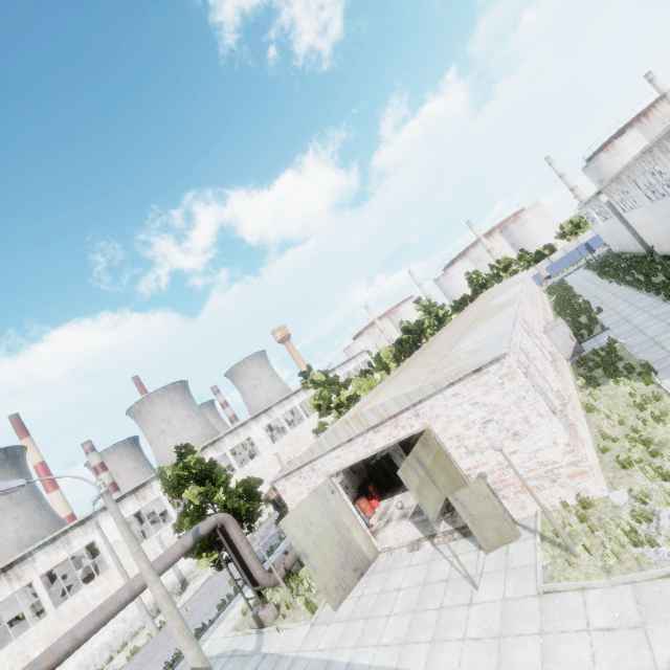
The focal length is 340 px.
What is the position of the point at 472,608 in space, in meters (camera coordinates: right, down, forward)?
(3.76, 7.48, 9.16)

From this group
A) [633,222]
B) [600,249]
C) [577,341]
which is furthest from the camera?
[600,249]

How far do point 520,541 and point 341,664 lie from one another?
6.67m

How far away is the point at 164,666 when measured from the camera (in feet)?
59.1

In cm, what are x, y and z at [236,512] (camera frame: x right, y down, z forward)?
(-531, 953, 1798)

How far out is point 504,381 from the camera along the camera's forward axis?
10469 millimetres

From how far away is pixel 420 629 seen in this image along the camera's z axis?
31.6 ft

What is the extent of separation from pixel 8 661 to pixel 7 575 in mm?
4923

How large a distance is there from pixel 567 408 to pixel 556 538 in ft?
18.3

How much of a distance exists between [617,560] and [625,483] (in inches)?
110

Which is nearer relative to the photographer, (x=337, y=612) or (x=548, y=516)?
(x=548, y=516)

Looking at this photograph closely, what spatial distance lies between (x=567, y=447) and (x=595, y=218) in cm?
4558

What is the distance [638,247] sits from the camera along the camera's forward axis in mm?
34656

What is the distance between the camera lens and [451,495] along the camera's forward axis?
1066cm

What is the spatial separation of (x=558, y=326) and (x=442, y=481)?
1544cm

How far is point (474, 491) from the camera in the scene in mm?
10500

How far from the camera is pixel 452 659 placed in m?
8.22

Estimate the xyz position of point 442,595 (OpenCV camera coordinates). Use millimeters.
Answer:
(3293, 7984, 10281)

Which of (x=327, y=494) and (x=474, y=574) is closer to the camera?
(x=474, y=574)

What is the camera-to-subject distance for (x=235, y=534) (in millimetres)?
16109

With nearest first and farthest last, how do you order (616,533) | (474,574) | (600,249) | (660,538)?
(660,538), (616,533), (474,574), (600,249)

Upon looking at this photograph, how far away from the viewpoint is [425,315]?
60.7 metres

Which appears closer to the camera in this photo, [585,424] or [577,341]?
[585,424]
